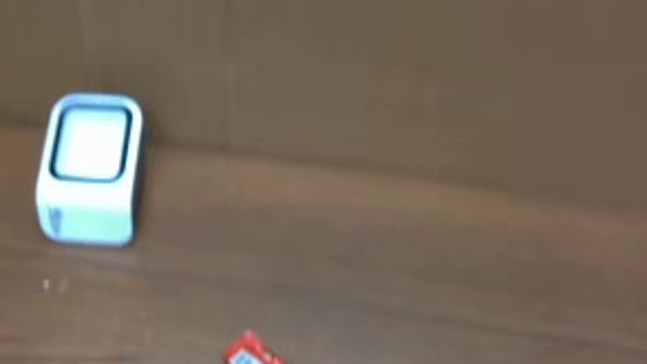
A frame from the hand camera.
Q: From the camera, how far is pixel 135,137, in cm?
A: Approx. 67.0 cm.
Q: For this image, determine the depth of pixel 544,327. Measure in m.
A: Approx. 0.663 m.
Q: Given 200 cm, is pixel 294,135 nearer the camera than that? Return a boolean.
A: True
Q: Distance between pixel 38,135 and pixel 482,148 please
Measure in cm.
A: Approx. 47.6 cm.
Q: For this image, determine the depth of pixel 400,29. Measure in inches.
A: Approx. 25.7 in.
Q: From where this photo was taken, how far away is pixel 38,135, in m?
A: Approx. 0.769 m.
